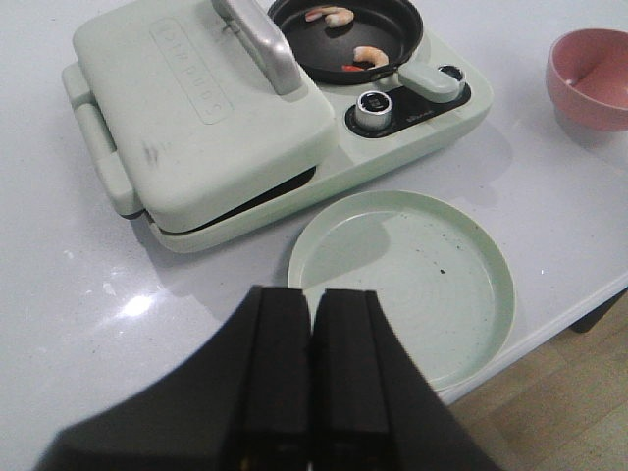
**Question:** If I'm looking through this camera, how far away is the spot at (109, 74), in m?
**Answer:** 0.421 m

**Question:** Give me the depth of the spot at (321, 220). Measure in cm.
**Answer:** 43.4 cm

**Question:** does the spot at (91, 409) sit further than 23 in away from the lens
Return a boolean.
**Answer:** false

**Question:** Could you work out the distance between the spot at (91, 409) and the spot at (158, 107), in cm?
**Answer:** 23.5 cm

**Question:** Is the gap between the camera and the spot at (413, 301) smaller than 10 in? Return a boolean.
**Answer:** false

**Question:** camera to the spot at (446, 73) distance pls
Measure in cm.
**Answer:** 46.0 cm

